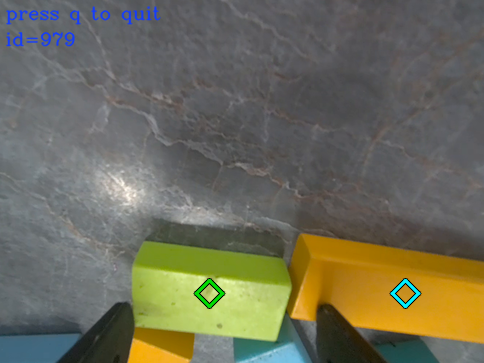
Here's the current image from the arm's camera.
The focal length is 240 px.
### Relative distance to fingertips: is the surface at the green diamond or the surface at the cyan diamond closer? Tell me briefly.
The surface at the green diamond is nearest.

